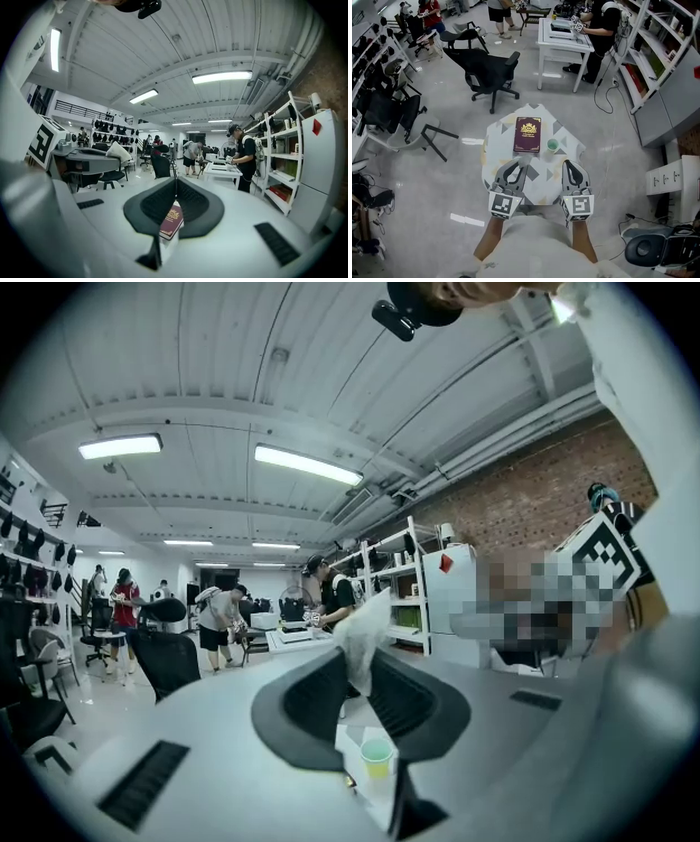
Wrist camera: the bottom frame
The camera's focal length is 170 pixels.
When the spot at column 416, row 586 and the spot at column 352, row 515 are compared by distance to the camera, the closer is the spot at column 416, row 586.
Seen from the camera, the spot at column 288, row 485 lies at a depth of 2.4 metres.
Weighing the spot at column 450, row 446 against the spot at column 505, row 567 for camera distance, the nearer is the spot at column 505, row 567.
